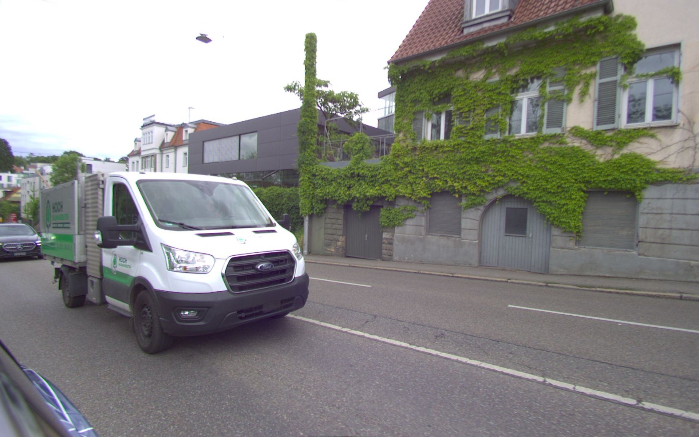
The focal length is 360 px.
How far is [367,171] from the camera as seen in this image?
44.8ft

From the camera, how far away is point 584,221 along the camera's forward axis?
9.49m

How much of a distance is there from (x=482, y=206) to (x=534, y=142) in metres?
2.23

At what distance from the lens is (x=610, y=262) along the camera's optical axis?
9034mm

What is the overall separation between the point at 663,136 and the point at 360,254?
968 centimetres

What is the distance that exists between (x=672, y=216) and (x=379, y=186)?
8091 millimetres

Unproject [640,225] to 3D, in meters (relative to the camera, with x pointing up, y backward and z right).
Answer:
(-0.20, -8.74, 7.14)

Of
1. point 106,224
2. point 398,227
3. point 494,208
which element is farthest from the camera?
point 398,227

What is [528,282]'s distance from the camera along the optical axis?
348 inches

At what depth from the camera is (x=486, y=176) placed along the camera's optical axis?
1090 centimetres

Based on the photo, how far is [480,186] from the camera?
11.1m

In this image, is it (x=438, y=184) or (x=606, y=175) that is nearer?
(x=606, y=175)

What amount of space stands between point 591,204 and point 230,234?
912cm

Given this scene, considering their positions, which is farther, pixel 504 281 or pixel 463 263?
pixel 463 263

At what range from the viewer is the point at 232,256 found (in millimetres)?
5070

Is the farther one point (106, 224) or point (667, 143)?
point (667, 143)

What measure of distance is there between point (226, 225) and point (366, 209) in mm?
8744

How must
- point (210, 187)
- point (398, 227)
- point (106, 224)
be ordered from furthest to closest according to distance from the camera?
1. point (398, 227)
2. point (210, 187)
3. point (106, 224)

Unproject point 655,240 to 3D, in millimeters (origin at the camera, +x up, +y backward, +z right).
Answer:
(-515, -8475, 7272)

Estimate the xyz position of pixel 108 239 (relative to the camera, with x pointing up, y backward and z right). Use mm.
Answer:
(-288, -4822, -3125)

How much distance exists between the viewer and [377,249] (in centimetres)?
1405

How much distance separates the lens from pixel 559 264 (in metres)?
9.77

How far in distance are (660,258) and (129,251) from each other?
10734mm
